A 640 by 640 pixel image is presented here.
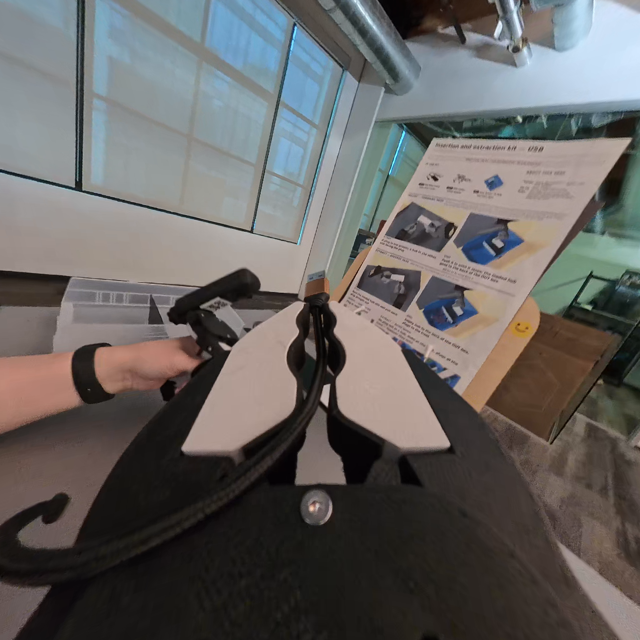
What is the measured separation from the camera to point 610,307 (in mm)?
4752

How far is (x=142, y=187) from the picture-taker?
2400 mm

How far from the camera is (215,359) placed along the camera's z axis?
0.091 meters

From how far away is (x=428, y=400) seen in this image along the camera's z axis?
76 millimetres

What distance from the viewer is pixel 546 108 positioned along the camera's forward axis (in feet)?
6.866

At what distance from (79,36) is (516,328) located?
3.110 metres

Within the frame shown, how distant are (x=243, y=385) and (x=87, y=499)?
1.155ft

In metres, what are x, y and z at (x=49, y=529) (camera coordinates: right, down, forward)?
(-0.259, 0.201, 0.257)

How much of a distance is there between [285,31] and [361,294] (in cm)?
344.7

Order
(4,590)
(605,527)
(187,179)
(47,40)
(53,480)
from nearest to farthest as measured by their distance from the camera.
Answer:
(4,590) → (53,480) → (605,527) → (47,40) → (187,179)

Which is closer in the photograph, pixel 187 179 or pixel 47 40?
pixel 47 40

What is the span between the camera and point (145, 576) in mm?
42

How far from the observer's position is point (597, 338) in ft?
6.373

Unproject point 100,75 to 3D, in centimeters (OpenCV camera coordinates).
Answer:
(-161.3, -179.9, 197.4)

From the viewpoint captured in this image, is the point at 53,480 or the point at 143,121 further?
the point at 143,121

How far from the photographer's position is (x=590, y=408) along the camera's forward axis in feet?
10.832

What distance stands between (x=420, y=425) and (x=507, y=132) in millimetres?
4282

